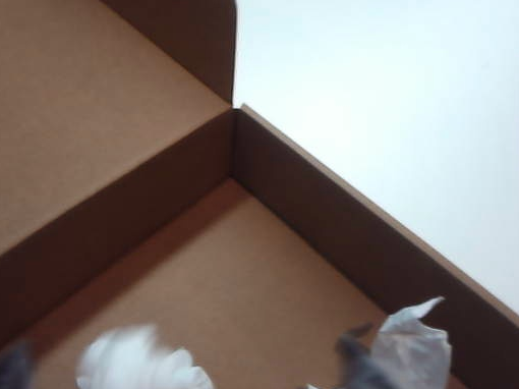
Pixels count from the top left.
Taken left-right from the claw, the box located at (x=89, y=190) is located 54 millimeters left.
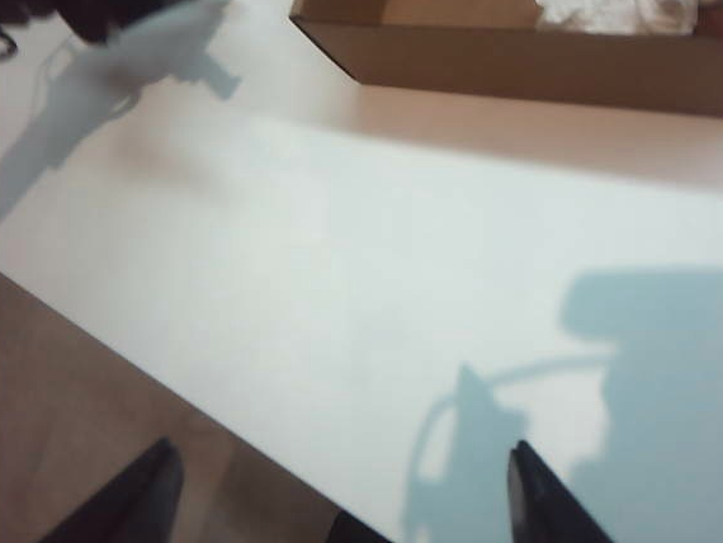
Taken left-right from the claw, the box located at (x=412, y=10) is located 11 millimeters right.
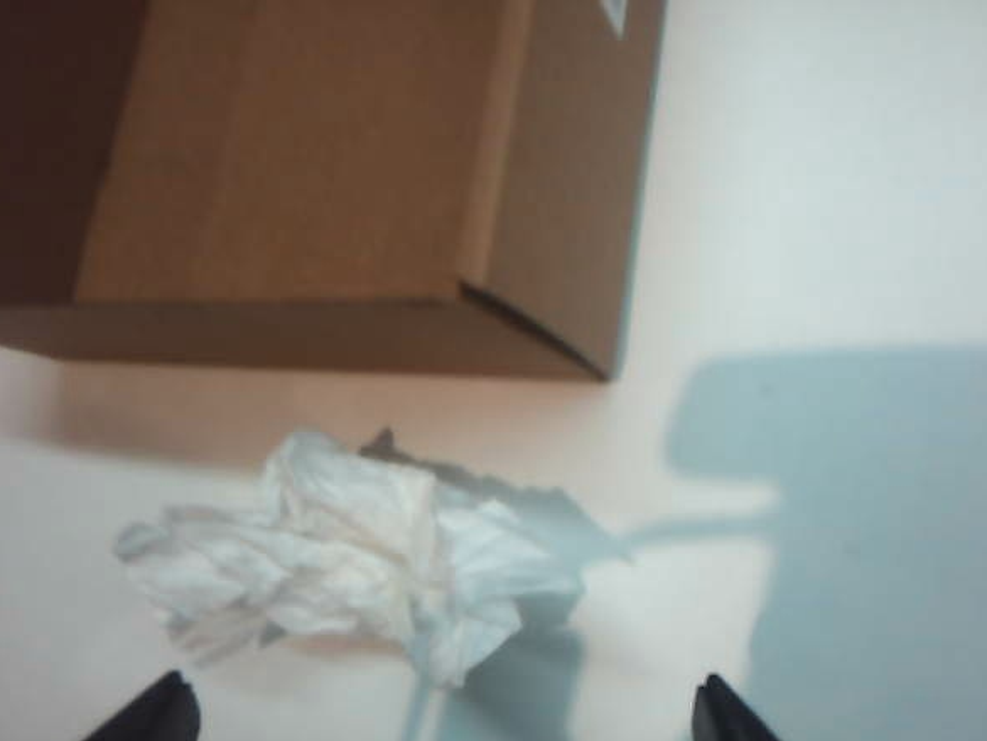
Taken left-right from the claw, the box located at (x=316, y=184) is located 53 millimeters left.
